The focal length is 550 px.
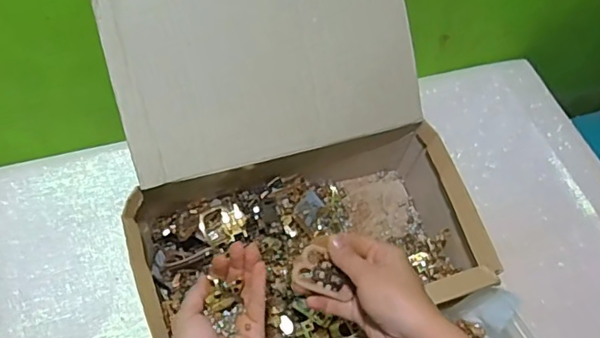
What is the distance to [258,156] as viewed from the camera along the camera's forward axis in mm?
573

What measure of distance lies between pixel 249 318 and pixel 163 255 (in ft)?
0.611

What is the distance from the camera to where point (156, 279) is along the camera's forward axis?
56.9cm

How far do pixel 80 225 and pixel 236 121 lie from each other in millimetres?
224

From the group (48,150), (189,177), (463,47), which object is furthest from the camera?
(463,47)

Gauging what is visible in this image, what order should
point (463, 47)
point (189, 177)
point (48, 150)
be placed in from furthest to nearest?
1. point (463, 47)
2. point (48, 150)
3. point (189, 177)

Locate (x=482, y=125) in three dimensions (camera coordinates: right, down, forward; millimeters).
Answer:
(251, -59, 766)

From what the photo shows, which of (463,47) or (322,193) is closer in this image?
(322,193)

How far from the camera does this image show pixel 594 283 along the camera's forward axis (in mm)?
644

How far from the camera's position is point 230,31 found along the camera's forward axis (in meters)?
0.567

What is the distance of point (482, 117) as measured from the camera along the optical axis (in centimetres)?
77.2

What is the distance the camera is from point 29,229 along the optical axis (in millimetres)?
613

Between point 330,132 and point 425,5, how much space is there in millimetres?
227

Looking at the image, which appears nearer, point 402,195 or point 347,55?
point 347,55

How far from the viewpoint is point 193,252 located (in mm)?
595

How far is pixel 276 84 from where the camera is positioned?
1.907 ft

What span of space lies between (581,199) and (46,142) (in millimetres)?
659

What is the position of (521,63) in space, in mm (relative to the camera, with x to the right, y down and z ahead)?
(321, -153, 813)

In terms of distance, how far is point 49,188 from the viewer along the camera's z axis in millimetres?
646

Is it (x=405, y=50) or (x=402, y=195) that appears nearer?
(x=405, y=50)

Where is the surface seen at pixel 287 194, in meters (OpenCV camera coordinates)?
(-0.015, 0.030, 0.632)

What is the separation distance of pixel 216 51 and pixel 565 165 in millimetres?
475

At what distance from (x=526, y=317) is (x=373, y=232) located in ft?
0.664
